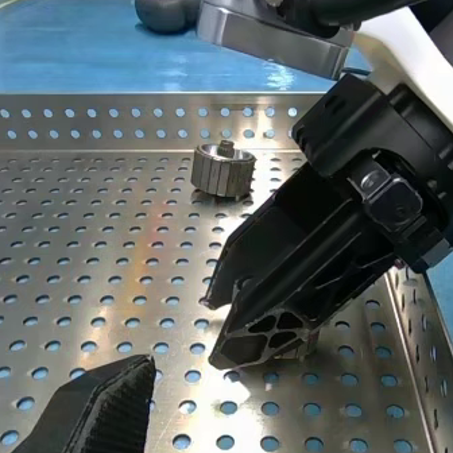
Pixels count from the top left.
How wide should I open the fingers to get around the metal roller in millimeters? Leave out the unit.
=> 35
